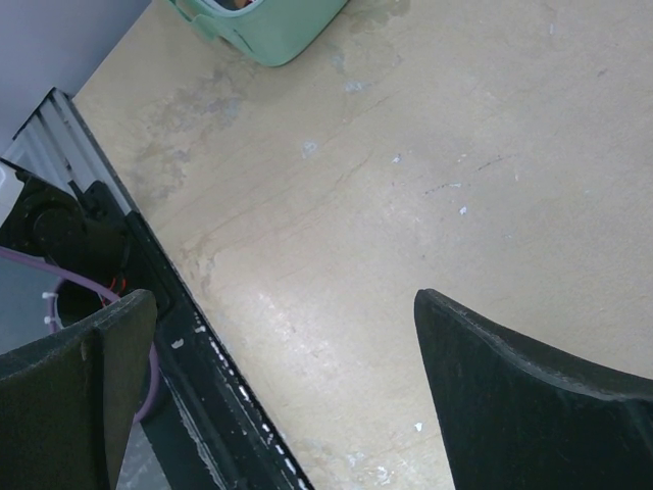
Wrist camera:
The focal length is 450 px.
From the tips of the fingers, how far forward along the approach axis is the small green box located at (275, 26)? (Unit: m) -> Estimated 0.328 m.
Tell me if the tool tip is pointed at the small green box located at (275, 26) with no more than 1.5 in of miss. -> no
